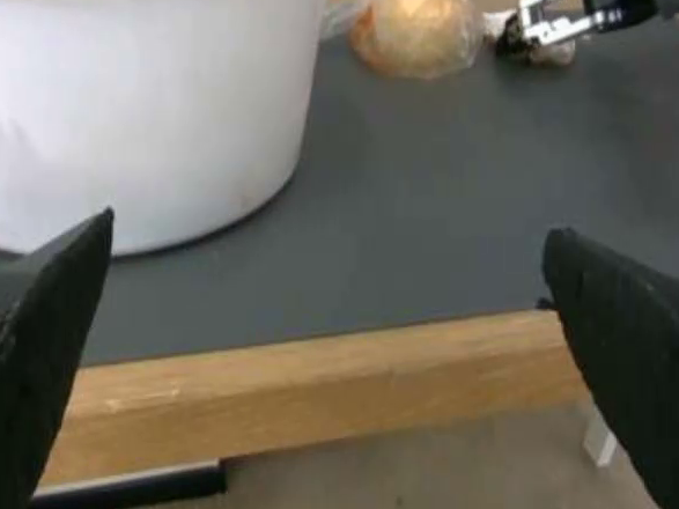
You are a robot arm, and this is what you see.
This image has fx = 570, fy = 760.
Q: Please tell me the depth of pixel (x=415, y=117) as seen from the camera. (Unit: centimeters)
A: Roughly 35.8 cm.
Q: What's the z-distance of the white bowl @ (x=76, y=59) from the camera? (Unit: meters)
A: About 0.172 m from the camera.
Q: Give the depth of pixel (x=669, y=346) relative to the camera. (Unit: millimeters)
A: It's 94 mm away.
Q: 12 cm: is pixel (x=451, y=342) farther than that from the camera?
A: yes
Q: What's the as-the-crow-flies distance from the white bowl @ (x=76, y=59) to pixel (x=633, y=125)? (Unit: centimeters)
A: Just about 33.5 cm.
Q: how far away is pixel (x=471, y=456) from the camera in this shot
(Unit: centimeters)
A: Close to 127.0 cm.
